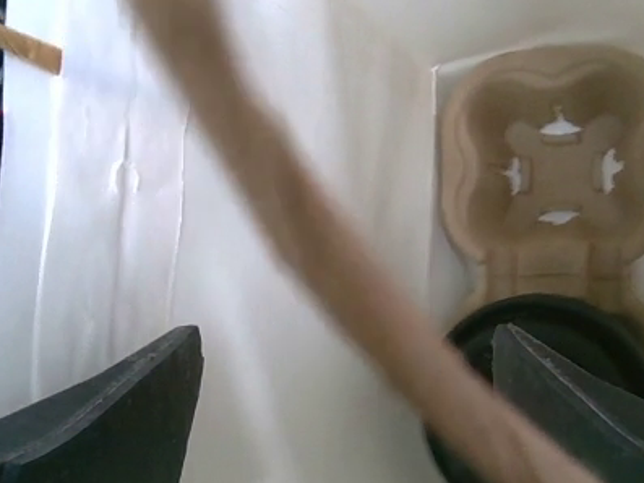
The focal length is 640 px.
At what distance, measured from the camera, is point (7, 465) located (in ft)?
0.234

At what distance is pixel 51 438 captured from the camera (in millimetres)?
84

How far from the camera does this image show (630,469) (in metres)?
0.075

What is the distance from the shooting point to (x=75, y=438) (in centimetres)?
8.6

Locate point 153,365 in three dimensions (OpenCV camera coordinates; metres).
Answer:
(-0.031, 0.023, 0.118)

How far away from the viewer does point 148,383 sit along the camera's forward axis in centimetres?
11.4

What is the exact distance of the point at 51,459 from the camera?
0.258 ft

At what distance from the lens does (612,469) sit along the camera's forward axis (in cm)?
8.0

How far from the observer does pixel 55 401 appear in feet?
0.325

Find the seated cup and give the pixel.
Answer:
(578, 350)
